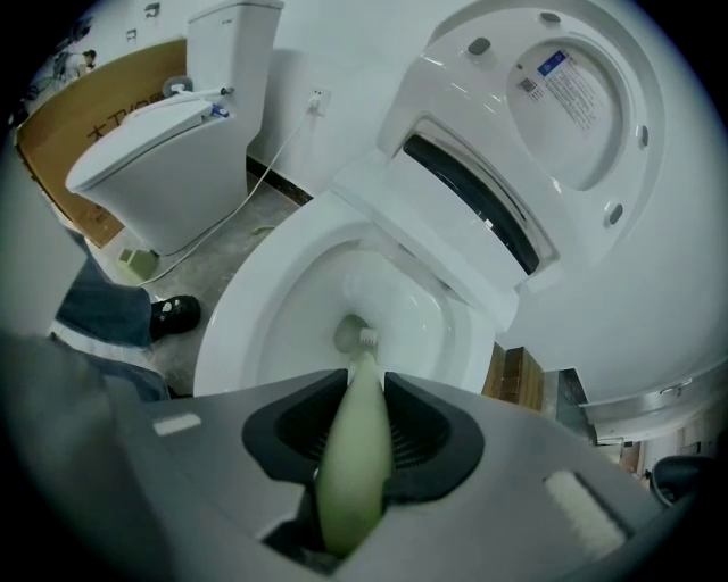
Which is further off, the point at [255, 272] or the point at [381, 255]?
Of the two, the point at [255, 272] and the point at [381, 255], the farther is the point at [381, 255].

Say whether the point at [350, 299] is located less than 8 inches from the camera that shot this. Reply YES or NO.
NO

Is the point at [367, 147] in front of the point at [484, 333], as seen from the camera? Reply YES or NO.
NO

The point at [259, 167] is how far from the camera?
Measured from the camera, the point at [259, 167] is 24.9 inches away.

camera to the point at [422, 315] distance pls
The z-distance from the camera to the point at [422, 315] is 14.6 inches.

